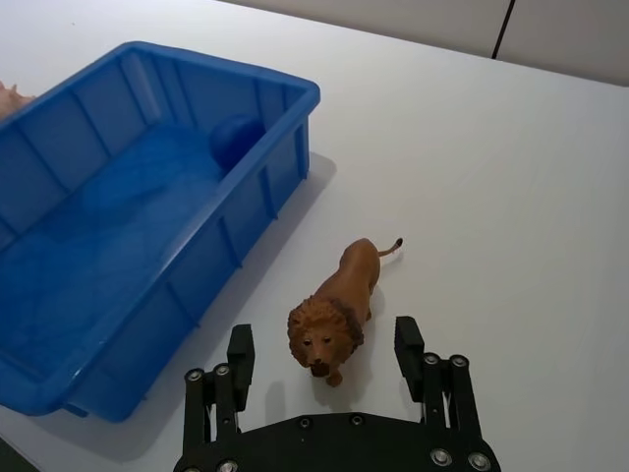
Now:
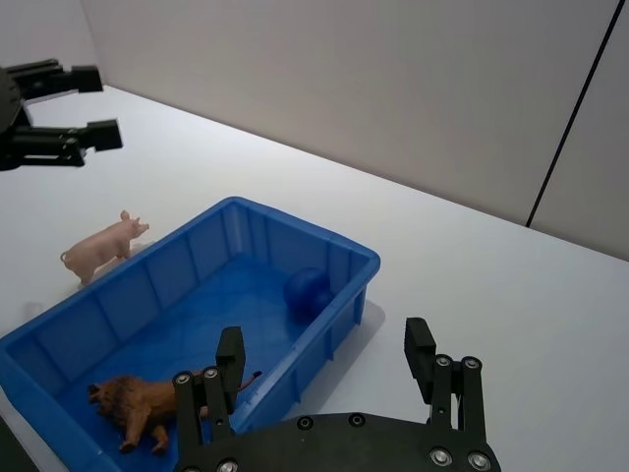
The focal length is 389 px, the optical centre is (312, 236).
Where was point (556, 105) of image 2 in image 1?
out of view
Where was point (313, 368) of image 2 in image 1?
[252, 226]
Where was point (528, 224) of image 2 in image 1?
[494, 56]
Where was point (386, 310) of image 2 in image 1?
[336, 160]
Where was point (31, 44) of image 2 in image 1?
out of view
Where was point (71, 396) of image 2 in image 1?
out of view
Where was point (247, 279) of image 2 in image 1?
[170, 148]
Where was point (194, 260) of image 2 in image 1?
[95, 127]
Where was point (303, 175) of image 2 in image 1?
[229, 30]
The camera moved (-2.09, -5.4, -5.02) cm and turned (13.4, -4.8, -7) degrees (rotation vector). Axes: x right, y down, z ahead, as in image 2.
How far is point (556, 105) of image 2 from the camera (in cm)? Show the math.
Same point in image 1: out of view, so can't triangulate
Depth by eye: about 40.4 cm
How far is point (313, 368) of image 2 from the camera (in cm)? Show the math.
Same point in image 1: (252, 226)
Lens distortion: small
Corrected for the turn = (252, 226) rotated by (-13.4, 4.8, 7) degrees = (280, 312)
Shift in y = 312 - 368 = -56 px
Pixels from centre = 312 - 236 = 76 px
Depth = (focal length * move down - pixels from centre * move ahead) / shift = (389 * (-5.4) - 76 * (-5.02)) / (-56) = (-2100.6 - (-381.52)) / (-56) = -1719.08 / (-56) = 30.7 cm
